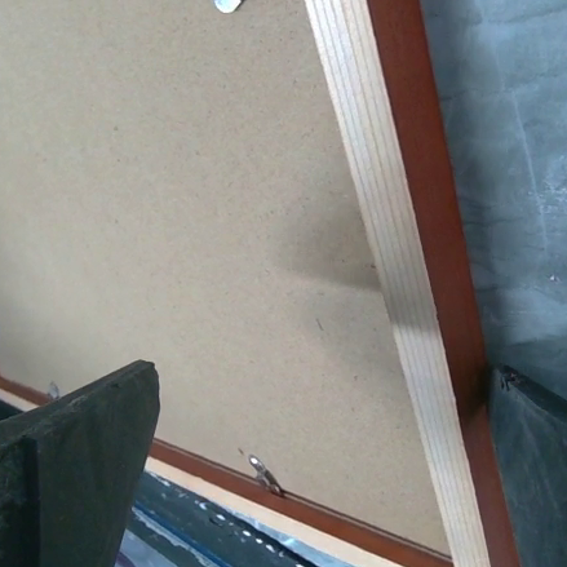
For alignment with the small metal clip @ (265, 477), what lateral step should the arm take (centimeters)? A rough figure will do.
I'd say 3 cm to the left.
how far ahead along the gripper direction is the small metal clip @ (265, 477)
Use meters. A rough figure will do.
0.02 m along the approach axis.
